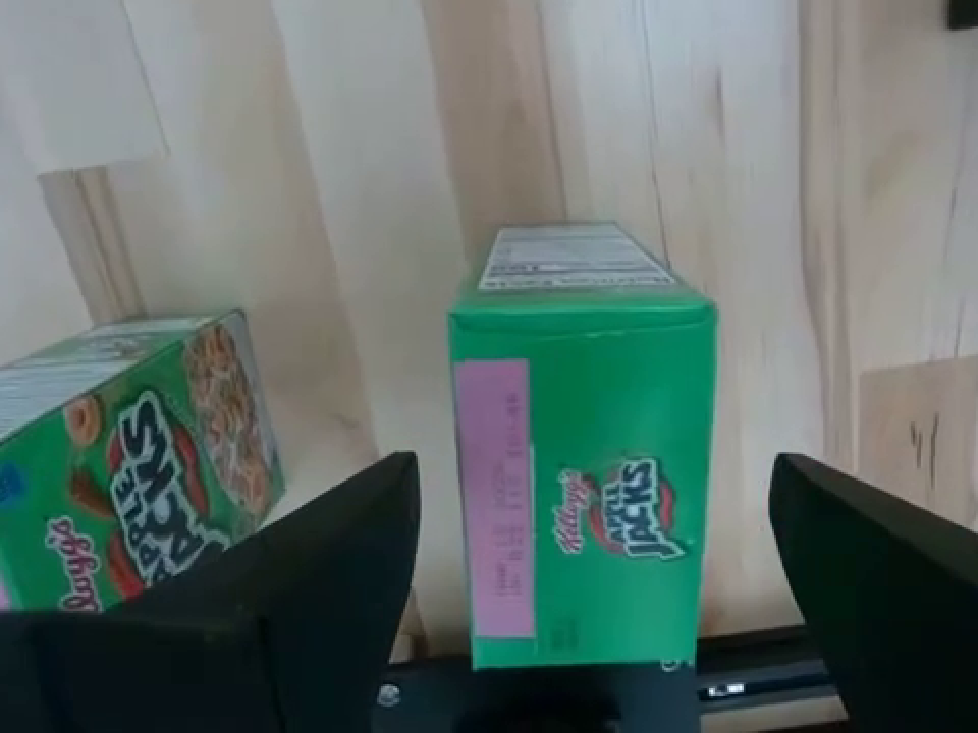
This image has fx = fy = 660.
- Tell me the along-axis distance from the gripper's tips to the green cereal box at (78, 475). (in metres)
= 0.026
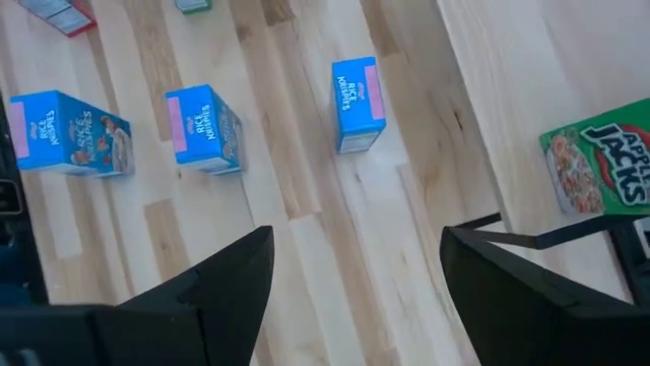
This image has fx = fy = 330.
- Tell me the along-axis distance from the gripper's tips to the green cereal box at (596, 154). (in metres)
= 0.133
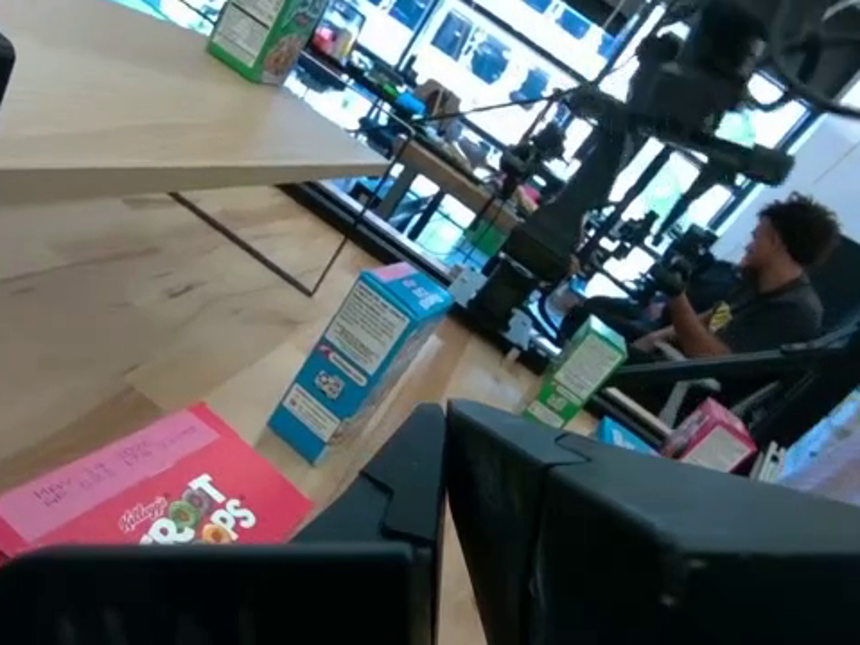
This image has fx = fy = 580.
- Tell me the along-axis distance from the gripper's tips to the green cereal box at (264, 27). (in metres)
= 0.374
